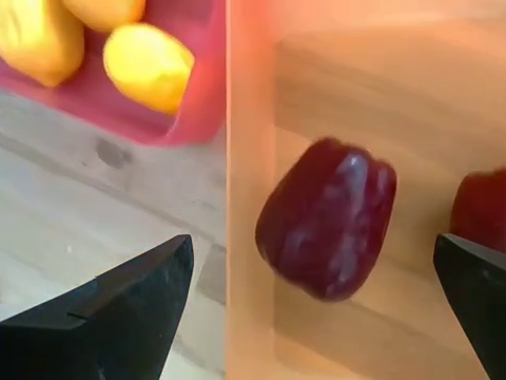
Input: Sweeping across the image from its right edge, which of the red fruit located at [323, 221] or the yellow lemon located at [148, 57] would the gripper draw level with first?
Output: the red fruit
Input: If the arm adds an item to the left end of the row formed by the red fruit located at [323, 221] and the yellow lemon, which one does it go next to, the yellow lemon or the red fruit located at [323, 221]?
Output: the yellow lemon
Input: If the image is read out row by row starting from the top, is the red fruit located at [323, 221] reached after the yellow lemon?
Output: yes
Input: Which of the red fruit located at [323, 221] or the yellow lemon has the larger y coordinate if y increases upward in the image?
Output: the yellow lemon
